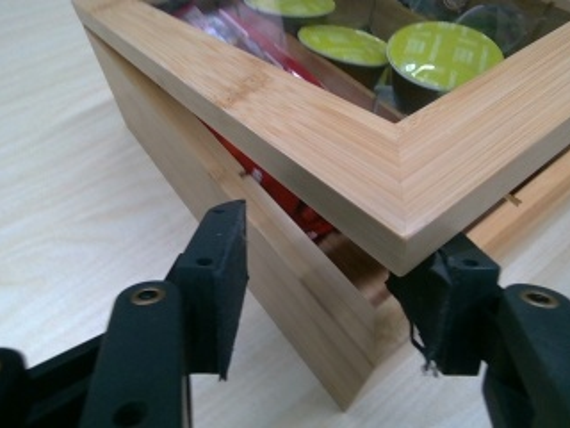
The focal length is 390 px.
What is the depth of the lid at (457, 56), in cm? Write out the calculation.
Real span ≈ 5.1 cm
Edge pixels: (389, 56), (501, 56)
Apparent span = 501 − 389 = 112 px
Depth = focal length × real span / apparent span = 390 × 5.1 / 112 = 17.8 cm
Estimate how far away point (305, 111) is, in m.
0.093
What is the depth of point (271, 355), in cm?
17.9
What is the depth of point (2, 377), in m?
0.054
